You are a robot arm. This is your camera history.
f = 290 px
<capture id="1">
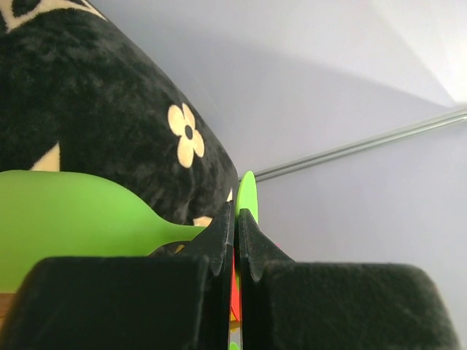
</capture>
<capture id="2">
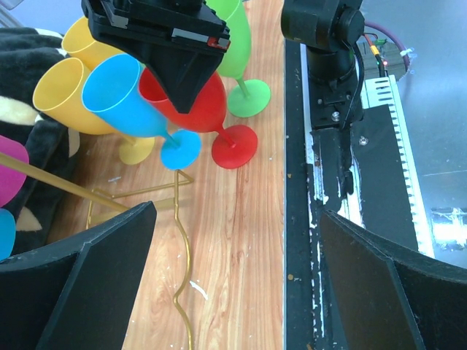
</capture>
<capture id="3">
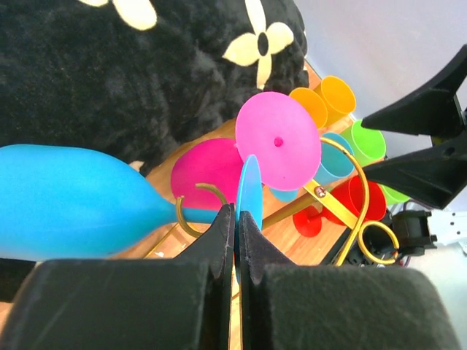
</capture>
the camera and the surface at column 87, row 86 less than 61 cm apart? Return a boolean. true
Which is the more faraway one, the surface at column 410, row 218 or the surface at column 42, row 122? the surface at column 410, row 218
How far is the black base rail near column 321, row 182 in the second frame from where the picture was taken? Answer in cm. 37.4 cm
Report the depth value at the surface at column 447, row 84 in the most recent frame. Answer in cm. 28.0 cm
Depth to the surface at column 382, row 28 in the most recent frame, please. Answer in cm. 69.5 cm
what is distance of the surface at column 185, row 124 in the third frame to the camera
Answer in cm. 41.0 cm
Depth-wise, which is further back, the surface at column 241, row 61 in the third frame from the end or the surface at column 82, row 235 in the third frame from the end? the surface at column 241, row 61 in the third frame from the end
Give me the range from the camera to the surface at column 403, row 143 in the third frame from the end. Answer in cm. 92.3 cm
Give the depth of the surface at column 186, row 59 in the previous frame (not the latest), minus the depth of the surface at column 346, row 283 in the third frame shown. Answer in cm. 20.5 cm
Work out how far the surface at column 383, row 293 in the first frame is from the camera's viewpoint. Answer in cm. 3.2 cm
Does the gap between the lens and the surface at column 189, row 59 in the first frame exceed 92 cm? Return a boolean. false
